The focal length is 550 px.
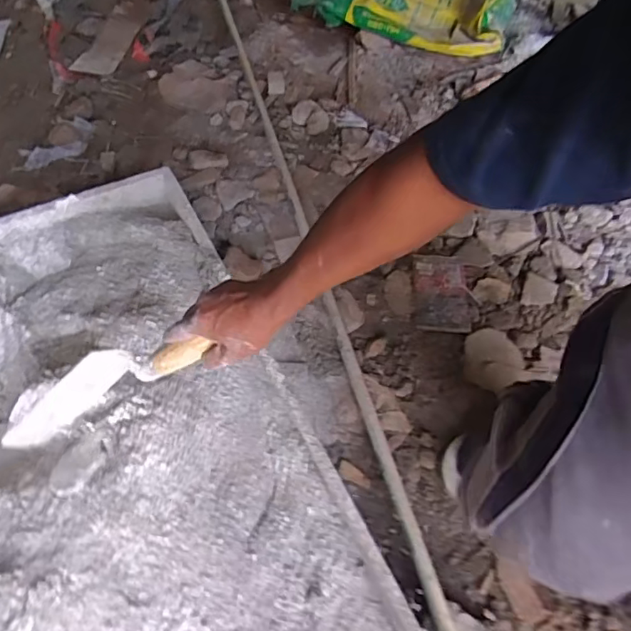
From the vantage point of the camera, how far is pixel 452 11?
1421mm

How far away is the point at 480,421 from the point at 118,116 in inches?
40.50

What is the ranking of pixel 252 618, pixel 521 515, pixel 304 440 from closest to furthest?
pixel 521 515, pixel 252 618, pixel 304 440

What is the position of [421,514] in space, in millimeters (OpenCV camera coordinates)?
(148, 271, 857)

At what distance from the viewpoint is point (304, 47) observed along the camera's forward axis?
136.6 cm

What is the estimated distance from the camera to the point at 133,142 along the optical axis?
3.957 feet

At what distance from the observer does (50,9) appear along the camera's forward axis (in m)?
1.436

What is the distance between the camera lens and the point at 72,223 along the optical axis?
924 mm

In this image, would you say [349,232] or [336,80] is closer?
[349,232]

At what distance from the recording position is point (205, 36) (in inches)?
55.63

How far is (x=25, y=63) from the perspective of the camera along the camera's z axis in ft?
4.401

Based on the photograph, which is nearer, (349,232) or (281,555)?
(349,232)

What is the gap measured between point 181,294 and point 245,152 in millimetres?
463

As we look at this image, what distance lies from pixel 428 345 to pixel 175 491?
1.573ft

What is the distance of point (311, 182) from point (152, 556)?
29.58 inches

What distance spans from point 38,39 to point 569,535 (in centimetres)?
163.4

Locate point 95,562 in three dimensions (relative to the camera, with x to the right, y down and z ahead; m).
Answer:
(-0.227, 0.244, 0.610)

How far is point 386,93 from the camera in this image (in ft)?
4.240

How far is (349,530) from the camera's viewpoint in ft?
2.440

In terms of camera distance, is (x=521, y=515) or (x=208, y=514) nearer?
(x=521, y=515)

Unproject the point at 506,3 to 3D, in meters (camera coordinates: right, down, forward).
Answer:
(0.522, -0.851, 1.396)

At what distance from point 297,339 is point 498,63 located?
35.28 inches

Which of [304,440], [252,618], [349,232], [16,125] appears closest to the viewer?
[349,232]
